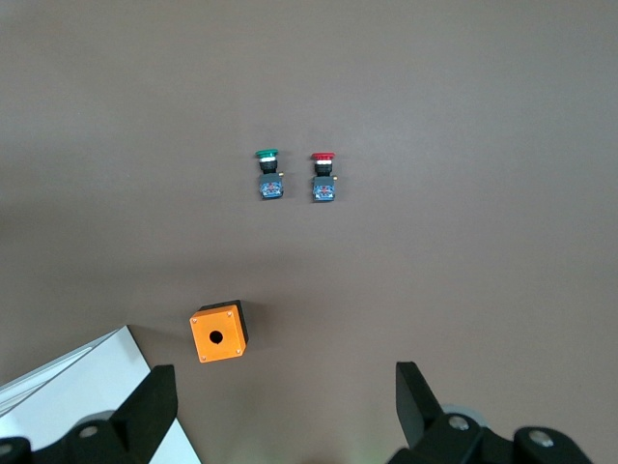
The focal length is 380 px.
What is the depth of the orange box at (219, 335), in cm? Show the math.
Real span ~ 8.8 cm
Endpoints: (214, 305), (224, 358)
Span in pixels = sqrt((224 - 214)**2 + (358 - 305)**2) = 54 px
Distance = focal length * real span / span in pixels = 380 * 8.8 / 54 = 61.9 cm
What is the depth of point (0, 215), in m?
0.652
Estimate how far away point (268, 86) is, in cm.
61.7
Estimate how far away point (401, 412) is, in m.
0.139
